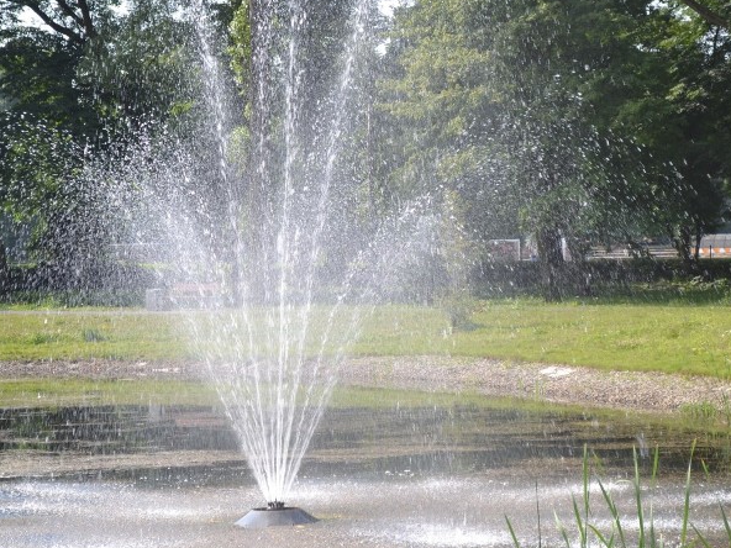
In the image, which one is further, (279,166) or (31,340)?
(279,166)

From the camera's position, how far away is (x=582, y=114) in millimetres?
34939

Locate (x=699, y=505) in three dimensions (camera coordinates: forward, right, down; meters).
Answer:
(10.93, 2.97, 2.06)

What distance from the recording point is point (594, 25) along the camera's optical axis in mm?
35402

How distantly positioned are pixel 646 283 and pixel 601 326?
17704 mm

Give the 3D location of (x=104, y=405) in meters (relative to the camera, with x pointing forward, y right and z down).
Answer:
(19.97, -4.25, 2.14)

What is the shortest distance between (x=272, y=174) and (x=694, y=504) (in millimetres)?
29526

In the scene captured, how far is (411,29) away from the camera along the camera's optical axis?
39.3m

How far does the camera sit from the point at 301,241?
4064 centimetres

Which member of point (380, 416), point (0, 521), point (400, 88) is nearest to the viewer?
point (0, 521)

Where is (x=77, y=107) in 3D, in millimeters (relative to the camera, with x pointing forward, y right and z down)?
(47227, -11122, -6407)

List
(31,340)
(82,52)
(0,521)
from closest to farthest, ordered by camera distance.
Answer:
1. (0,521)
2. (31,340)
3. (82,52)

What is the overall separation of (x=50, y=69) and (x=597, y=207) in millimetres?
24035

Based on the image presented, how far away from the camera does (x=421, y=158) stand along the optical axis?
3702cm

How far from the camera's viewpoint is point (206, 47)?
1687 inches

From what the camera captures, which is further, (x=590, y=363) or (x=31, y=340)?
(x=31, y=340)

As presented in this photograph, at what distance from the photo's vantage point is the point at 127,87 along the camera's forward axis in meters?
46.6

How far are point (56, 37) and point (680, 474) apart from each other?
4294cm

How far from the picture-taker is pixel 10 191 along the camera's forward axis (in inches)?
1791

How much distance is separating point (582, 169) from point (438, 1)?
7.40 m

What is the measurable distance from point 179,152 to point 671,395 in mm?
28778

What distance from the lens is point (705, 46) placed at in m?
50.0

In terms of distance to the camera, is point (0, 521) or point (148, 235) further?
point (148, 235)
